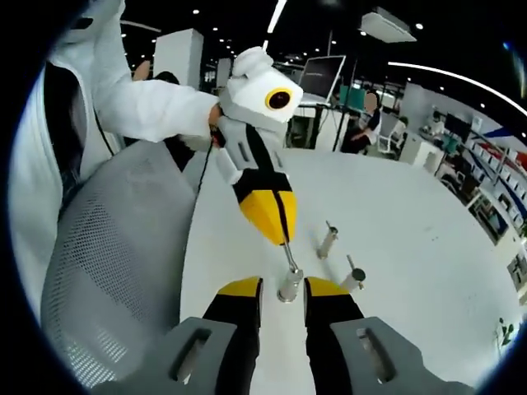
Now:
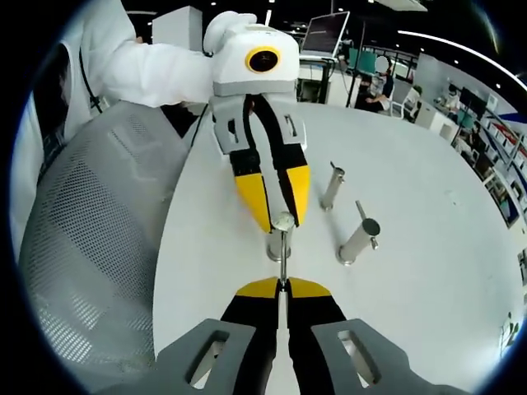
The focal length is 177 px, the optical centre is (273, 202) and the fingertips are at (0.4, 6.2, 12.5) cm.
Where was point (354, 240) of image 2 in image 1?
[345, 286]
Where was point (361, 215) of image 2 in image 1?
[351, 265]
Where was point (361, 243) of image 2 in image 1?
[351, 288]
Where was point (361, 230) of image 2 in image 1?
[350, 277]
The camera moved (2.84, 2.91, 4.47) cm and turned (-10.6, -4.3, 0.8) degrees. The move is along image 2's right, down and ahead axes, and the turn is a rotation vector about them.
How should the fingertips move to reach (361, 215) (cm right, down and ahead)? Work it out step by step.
In image 1: (351, 265)
Lens distortion: too large to triangulate
Depth by eye ~ 15.2 cm
Right of the camera ~ 8.4 cm
Down from the camera ~ 1.2 cm
Offset = (right, down, depth) - fingertips = (8.4, 1.2, 15.2) - (0.4, 6.2, 12.5) = (8.0, -5.0, 2.7) cm
Is that point where the fingertips would close? no
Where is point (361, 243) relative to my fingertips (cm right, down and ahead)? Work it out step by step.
In image 1: (351, 288)
Lens distortion: too large to triangulate
Depth by eye ~ 14.5 cm
Right of the camera ~ 8.0 cm
Down from the camera ~ 3.8 cm
Offset = (right, down, depth) - fingertips = (8.0, 3.8, 14.5) - (0.4, 6.2, 12.5) = (7.6, -2.4, 2.0) cm
Is that point where the fingertips would close? no
